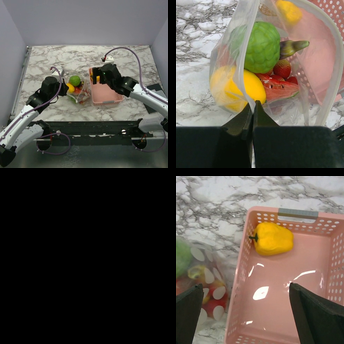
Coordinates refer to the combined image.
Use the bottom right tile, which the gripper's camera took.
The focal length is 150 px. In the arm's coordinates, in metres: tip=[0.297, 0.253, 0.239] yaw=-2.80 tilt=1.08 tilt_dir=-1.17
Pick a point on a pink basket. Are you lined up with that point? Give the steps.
Pink basket: at (342, 271)
Going straight down, the gripper lands at: (261, 294)
Offset right in the image: about 0.161 m
Offset up in the image: about 0.039 m
Image right, in the arm's axes = (cos(yaw), sin(yaw)) = (cos(-2.80), sin(-2.80)) = (-0.942, -0.335)
Image up, in the arm's axes = (-sin(yaw), cos(yaw)) = (0.335, -0.942)
Move = offset right * image right + offset up * image up = 0.161 * (-0.942, -0.335) + 0.039 * (0.335, -0.942) = (-0.139, -0.091) m
Target = tip + move = (0.297, 0.253) + (-0.139, -0.091) = (0.158, 0.162) m
Distance to move = sqrt((-0.139)^2 + (-0.091)^2) = 0.166 m
Lined up (within 0.02 m)? 0.166 >= 0.02, so no
